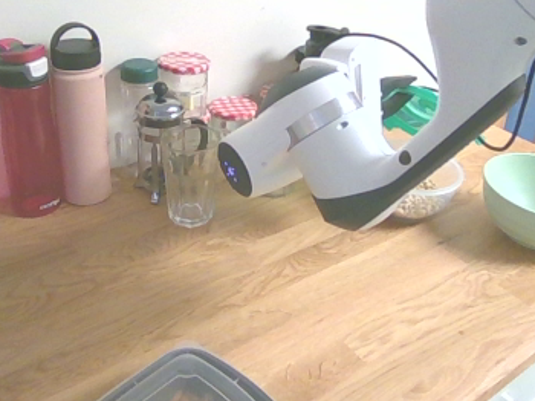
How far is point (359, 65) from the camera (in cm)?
77.1
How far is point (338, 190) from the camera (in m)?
0.610
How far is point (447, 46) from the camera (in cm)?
48.6
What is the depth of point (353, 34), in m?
0.786
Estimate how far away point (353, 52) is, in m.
0.746
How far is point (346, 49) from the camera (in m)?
0.749
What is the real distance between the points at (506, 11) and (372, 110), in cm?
37.8
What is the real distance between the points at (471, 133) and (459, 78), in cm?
5.3
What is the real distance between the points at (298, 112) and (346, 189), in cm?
9.2
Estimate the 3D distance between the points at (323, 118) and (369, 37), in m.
0.207
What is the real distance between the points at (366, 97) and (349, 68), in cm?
7.0
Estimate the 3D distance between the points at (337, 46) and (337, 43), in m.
0.009
